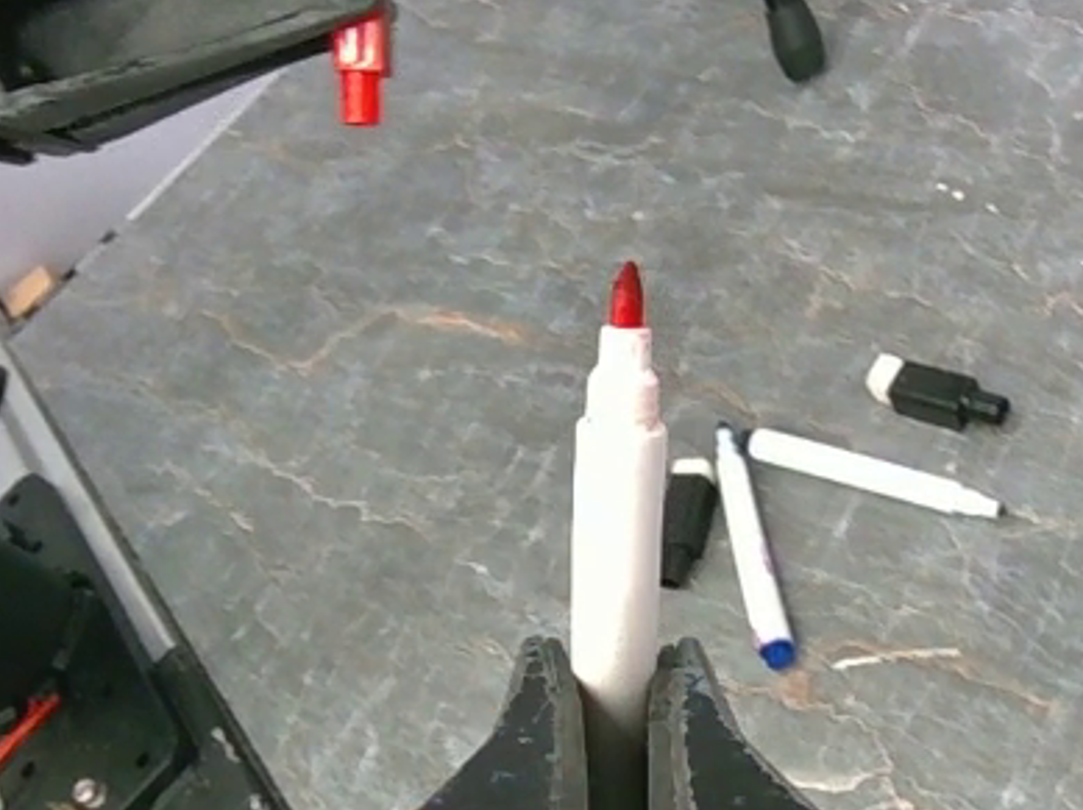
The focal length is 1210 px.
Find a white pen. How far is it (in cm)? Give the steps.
Position in the image: (772, 446)
Edge pixels: (746, 440), (1001, 510)
Apparent size = sqrt((1001 - 746)**2 + (510 - 440)**2) = 264 px
True size ~ 7.9 cm
Depth = focal length * true size / apparent size = 1210 * 7.9 / 264 = 36.2 cm
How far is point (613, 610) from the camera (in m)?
0.12
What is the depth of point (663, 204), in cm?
44.5
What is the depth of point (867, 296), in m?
0.38
